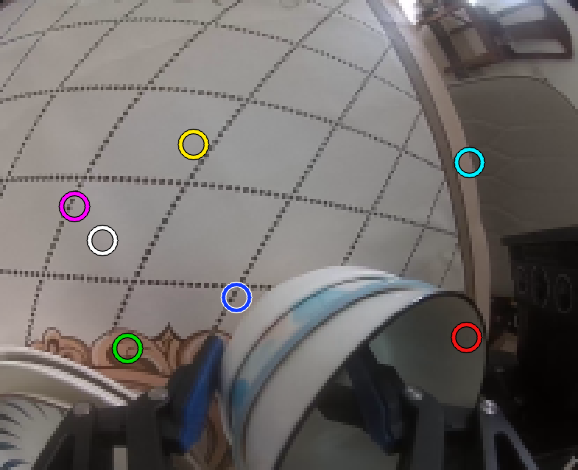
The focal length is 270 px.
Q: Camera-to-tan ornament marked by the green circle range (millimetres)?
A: 134 millimeters
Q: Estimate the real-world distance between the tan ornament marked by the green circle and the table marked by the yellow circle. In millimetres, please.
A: 128 millimeters
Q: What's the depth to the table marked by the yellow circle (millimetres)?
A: 143 millimeters
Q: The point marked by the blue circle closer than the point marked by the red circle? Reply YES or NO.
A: NO
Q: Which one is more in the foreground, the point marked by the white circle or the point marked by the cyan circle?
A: The point marked by the white circle
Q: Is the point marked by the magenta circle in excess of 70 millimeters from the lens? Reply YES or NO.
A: YES
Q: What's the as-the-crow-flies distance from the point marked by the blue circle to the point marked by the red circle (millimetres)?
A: 133 millimeters
